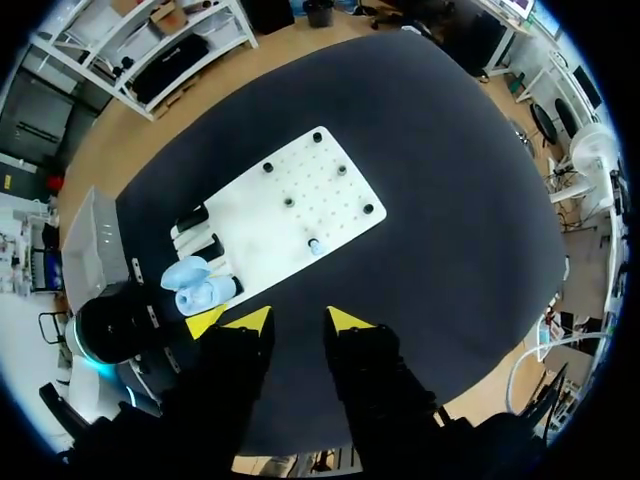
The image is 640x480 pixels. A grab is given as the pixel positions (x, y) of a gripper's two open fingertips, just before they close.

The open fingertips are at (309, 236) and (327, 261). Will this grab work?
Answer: Yes

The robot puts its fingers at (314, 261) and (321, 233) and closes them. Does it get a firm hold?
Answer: Yes

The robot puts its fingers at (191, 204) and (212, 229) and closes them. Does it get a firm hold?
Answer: Yes

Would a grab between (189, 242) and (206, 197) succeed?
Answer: Yes

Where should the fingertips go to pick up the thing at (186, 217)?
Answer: [[193, 208], [200, 231]]

